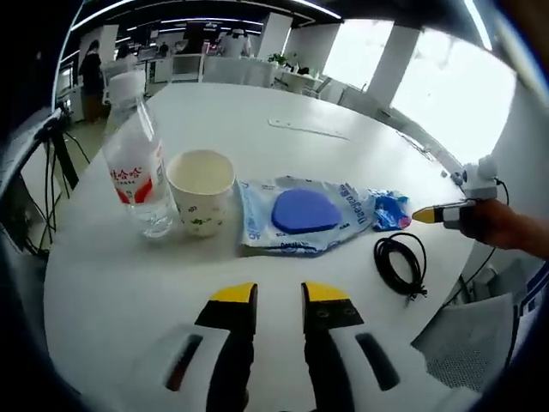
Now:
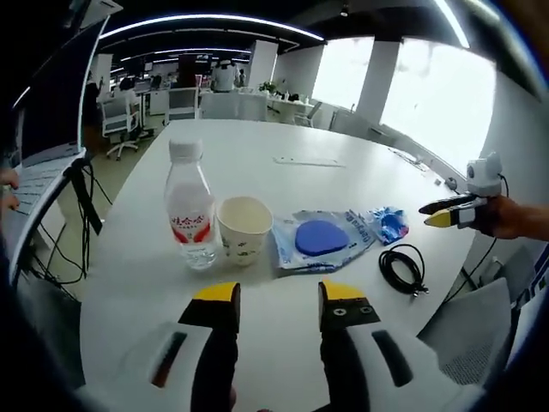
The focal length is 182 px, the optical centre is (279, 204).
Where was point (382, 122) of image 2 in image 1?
[392, 105]
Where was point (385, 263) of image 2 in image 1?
[381, 252]
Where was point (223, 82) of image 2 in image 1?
[232, 52]
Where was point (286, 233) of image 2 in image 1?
[263, 201]
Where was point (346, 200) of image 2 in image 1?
[345, 173]
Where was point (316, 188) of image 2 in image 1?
[311, 156]
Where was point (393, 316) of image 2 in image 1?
[382, 321]
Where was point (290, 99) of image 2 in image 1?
[299, 72]
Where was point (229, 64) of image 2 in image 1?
[240, 34]
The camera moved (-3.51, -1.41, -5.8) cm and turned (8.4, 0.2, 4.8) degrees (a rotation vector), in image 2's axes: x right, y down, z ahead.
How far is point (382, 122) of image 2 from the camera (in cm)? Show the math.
In image 1: (392, 105)
Lens distortion: too large to triangulate
Estimated depth ~ 246.5 cm
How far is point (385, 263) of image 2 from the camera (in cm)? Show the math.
In image 1: (381, 252)
Lens distortion: too large to triangulate
Estimated depth ~ 29.3 cm
